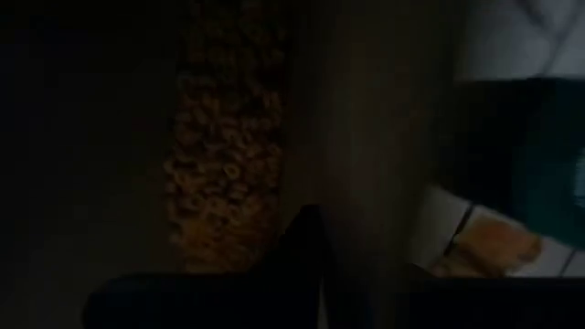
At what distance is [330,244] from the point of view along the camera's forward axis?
0.08 metres

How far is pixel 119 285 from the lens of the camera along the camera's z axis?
34 mm
